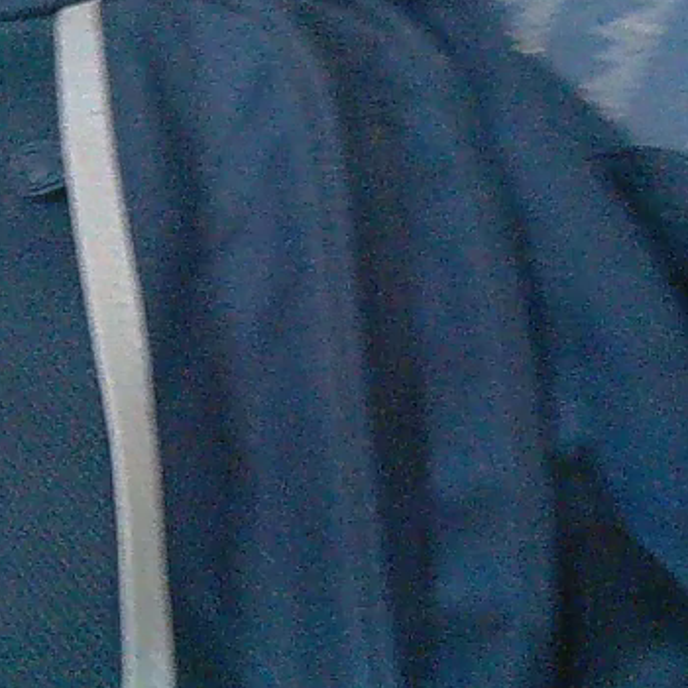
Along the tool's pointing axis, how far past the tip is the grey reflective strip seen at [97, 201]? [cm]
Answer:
8.4
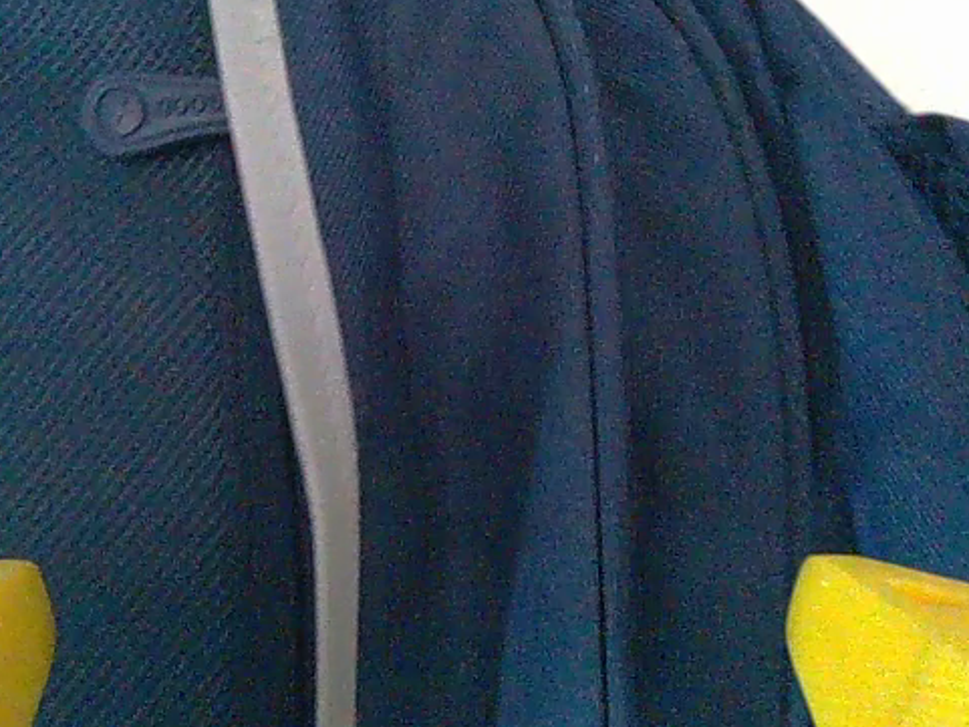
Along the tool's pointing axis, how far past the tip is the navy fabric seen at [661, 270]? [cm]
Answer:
4.3
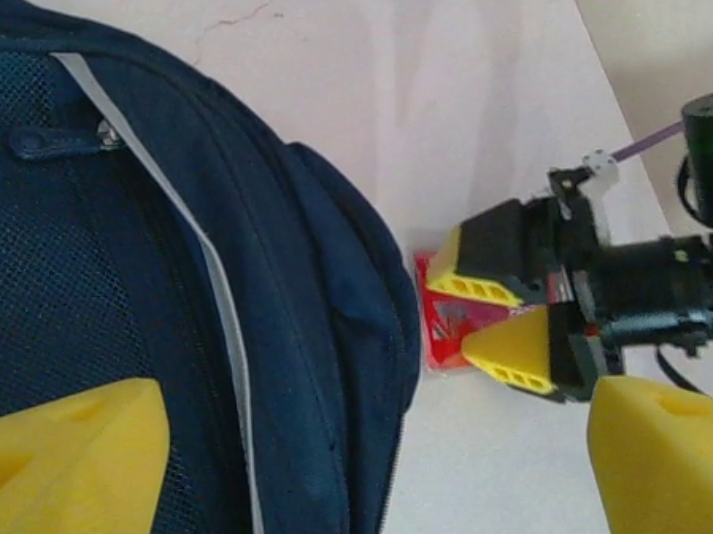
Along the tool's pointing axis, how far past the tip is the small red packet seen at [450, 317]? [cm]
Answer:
26.5
